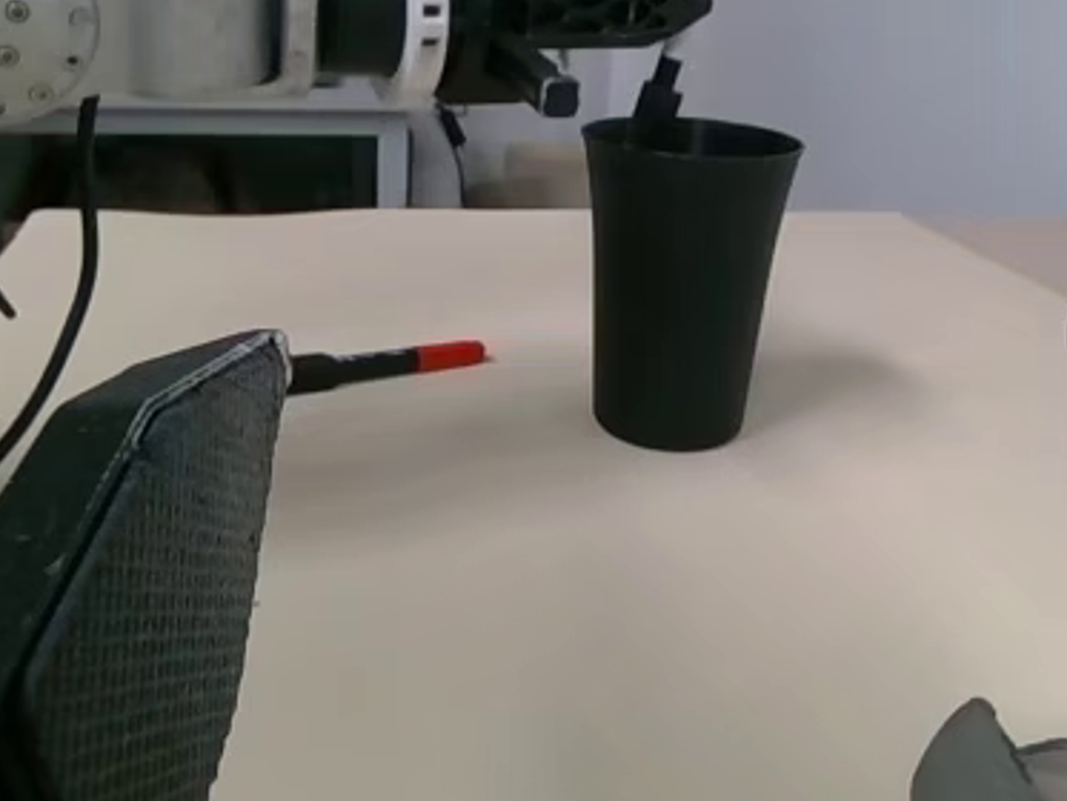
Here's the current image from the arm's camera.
How about the black cup, does it exceed 4.6 cm across?
1. No
2. Yes
2. Yes
